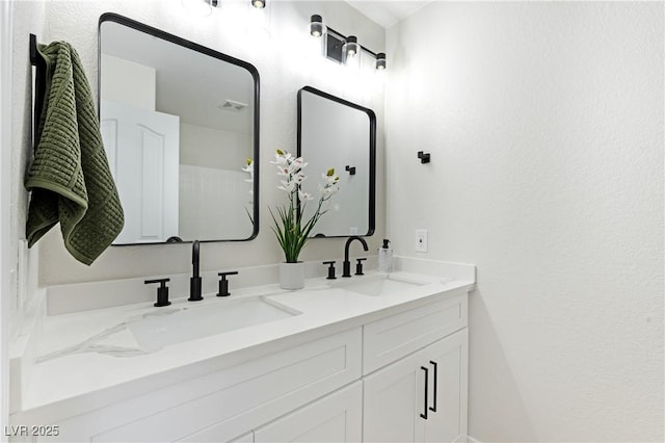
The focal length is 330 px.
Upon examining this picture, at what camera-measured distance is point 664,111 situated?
3.43 feet

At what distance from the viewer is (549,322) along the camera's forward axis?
4.23 feet

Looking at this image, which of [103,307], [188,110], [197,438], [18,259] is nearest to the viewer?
[18,259]

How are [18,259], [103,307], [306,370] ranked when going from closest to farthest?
[18,259] < [306,370] < [103,307]

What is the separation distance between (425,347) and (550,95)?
3.57ft

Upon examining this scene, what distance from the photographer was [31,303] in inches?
30.7

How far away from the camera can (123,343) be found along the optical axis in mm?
778

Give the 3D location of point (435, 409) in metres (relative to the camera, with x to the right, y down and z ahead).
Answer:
(0.40, 0.73, 1.29)

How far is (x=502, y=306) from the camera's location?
142 cm

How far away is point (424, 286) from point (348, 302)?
1.37ft

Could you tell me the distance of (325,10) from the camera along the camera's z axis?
1.64m

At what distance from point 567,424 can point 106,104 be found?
197 centimetres

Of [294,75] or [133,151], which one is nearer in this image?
[133,151]

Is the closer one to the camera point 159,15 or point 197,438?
point 197,438

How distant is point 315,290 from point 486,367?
2.77 feet

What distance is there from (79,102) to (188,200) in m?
0.53

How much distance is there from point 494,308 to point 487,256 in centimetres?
23

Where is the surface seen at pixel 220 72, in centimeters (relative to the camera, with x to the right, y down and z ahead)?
(-44, -58, 129)

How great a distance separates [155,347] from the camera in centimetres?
82

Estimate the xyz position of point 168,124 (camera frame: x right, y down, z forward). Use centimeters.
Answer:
(-58, -34, 116)

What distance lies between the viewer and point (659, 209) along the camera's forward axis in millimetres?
1050

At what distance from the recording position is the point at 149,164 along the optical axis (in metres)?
1.12
